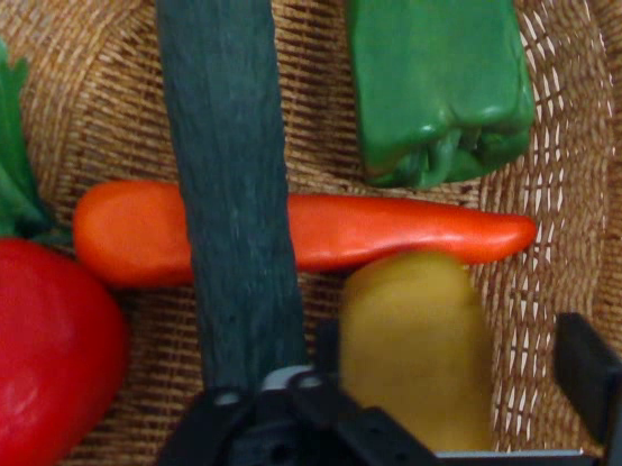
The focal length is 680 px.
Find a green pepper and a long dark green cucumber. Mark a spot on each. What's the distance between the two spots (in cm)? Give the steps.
Green pepper: at (439, 83), depth ≈ 22.6 cm
Long dark green cucumber: at (231, 225), depth ≈ 21.4 cm
Gap across the image ≈ 8.2 cm
Depth gap = 22.6 − 21.4 = 1.2 cm
Distance = √(gap across the image² + depth gap²) = √(8.2² + 1.2²) = 8.3 cm
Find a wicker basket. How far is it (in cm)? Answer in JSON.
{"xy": [607, 170], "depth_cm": 23.9}
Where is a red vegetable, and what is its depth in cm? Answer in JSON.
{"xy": [42, 359], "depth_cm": 21.6}
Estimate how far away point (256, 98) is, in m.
0.21
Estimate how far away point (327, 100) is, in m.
0.29
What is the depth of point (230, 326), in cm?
21.4
